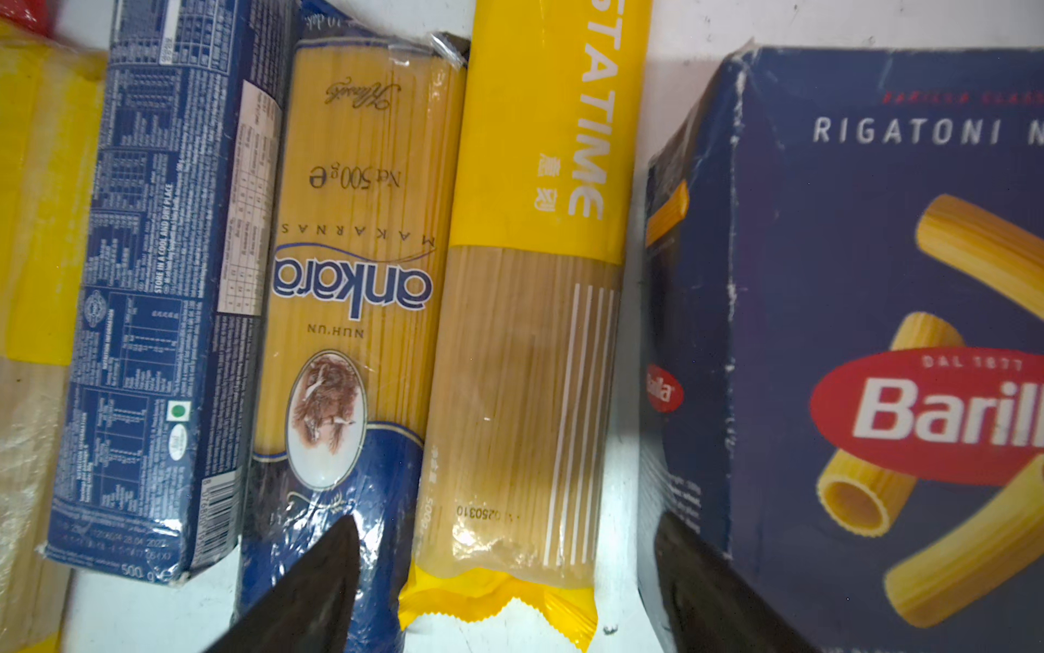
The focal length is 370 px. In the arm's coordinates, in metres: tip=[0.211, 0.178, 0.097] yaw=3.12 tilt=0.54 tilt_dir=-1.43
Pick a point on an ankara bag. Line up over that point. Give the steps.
Ankara bag: at (350, 282)
Where the gripper would land: (510, 463)
Gap right in the image ≈ -0.071 m
Gap up in the image ≈ 0.072 m
Image right, in the arm's axes = (cos(yaw), sin(yaw)) = (cos(3.12), sin(3.12)) = (-1.000, 0.022)
Image up, in the arm's axes = (-sin(yaw), cos(yaw)) = (-0.022, -1.000)
Move = gap right × image right + gap up × image up = -0.071 × (-1.000, 0.022) + 0.072 × (-0.022, -1.000) = (0.069, -0.074) m
Goal = tip + move = (0.211, 0.178) + (0.069, -0.074) = (0.280, 0.104) m
Length of the move = √(0.069² + (-0.074)²) = 0.101 m
Lined up already (within 0.02 m)? 0.101 ≥ 0.02, so no
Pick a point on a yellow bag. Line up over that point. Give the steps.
Yellow bag: at (526, 367)
Where the gripper would land: (510, 463)
Gap right in the image ≈ 0.006 m
Gap up in the image ≈ 0.037 m
Image right, in the arm's axes = (cos(yaw), sin(yaw)) = (cos(3.12), sin(3.12)) = (-1.000, 0.022)
Image up, in the arm's axes = (-sin(yaw), cos(yaw)) = (-0.022, -1.000)
Move = gap right × image right + gap up × image up = 0.006 × (-1.000, 0.022) + 0.037 × (-0.022, -1.000) = (-0.007, -0.037) m
Goal = tip + move = (0.211, 0.178) + (-0.007, -0.037) = (0.204, 0.141) m
Length of the move = √((-0.007)² + (-0.037)²) = 0.038 m
Lined up already (within 0.02 m)? 0.038 ≥ 0.02, so no
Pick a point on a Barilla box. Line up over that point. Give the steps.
Barilla box: at (847, 282)
Where the gripper would land: (510, 463)
Gap right in the image ≈ 0.102 m
Gap up in the image ≈ 0.063 m
Image right, in the arm's axes = (cos(yaw), sin(yaw)) = (cos(3.12), sin(3.12)) = (-1.000, 0.022)
Image up, in the arm's axes = (-sin(yaw), cos(yaw)) = (-0.022, -1.000)
Move = gap right × image right + gap up × image up = 0.102 × (-1.000, 0.022) + 0.063 × (-0.022, -1.000) = (-0.103, -0.061) m
Goal = tip + move = (0.211, 0.178) + (-0.103, -0.061) = (0.108, 0.117) m
Length of the move = √((-0.103)² + (-0.061)²) = 0.120 m
Lined up already (within 0.02 m)? 0.120 ≥ 0.02, so no
